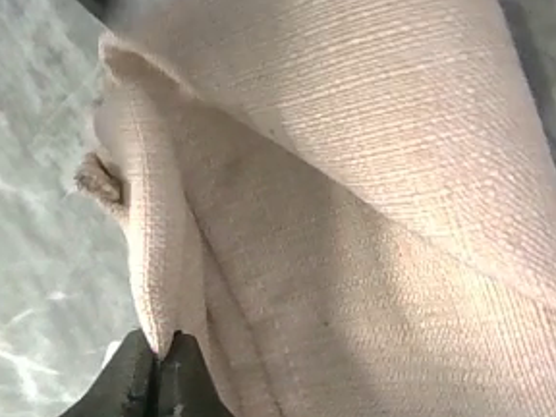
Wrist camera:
Of the point at (x=178, y=402) and the point at (x=89, y=136), which is a longer way from the camera?
Answer:
The point at (x=89, y=136)
depth from camera for the point at (x=383, y=141)
Use inches.
Answer:
5.1 inches
Depth estimate for the point at (x=437, y=33), please. Use inches.
Answer:
5.0 inches
